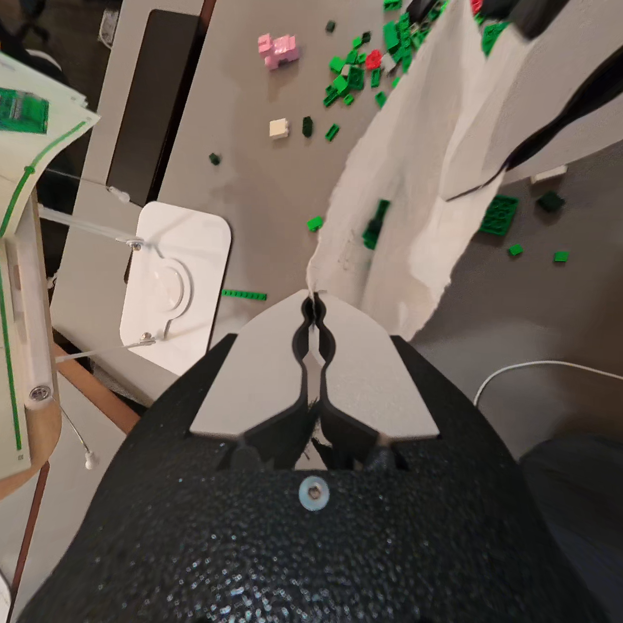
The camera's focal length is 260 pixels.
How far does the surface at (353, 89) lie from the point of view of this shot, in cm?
It's about 27.4 cm away.
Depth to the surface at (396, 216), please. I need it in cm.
The camera is 13.5 cm from the surface at (396, 216).
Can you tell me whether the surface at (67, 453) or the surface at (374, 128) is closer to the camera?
I'd say the surface at (374, 128).
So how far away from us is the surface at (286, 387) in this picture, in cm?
7.5 cm or so.
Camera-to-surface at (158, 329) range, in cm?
Looks like 37.8 cm.
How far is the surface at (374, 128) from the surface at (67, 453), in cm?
Roughly 57.9 cm in a straight line.
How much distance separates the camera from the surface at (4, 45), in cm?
I'd estimate 124.7 cm.
